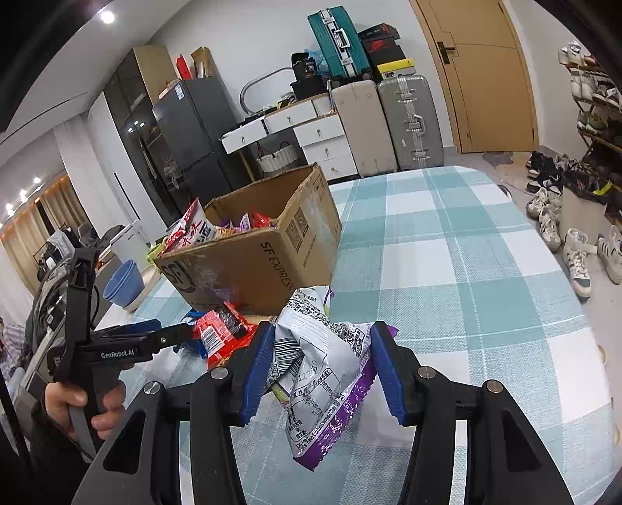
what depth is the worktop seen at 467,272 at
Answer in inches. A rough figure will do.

8 in from the camera.

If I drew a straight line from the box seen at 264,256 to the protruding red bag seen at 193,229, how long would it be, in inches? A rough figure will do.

Around 5 in.

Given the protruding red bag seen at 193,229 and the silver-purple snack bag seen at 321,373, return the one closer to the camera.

The silver-purple snack bag is nearer the lens.

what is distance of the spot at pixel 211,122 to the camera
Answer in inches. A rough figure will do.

The camera is 67 in from the spot at pixel 211,122.

